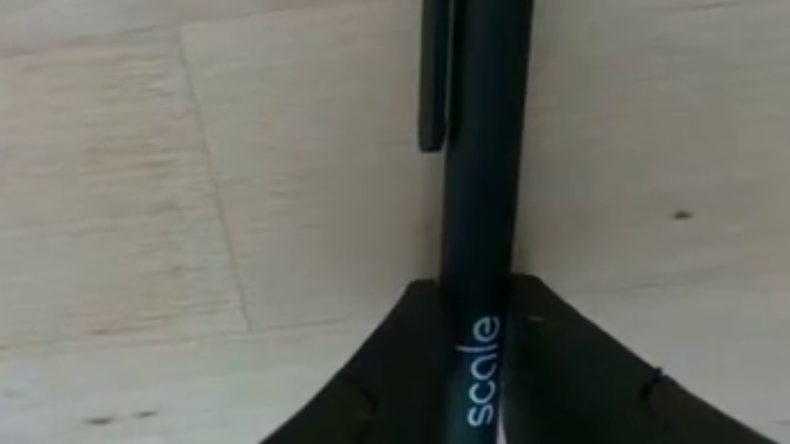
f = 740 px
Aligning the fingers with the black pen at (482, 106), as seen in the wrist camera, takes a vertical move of 32mm up.
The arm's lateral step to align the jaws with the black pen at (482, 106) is 2mm to the right.
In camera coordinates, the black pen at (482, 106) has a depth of 94mm.
